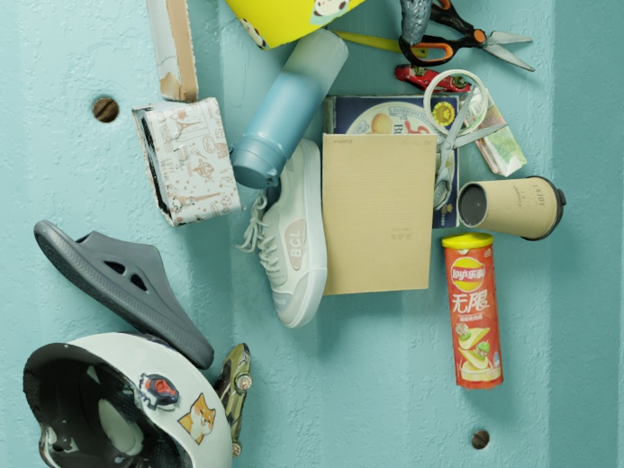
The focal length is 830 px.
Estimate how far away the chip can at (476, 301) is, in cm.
115.8
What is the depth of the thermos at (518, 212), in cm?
113.0
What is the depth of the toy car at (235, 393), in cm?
104.9
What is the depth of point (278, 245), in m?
0.985
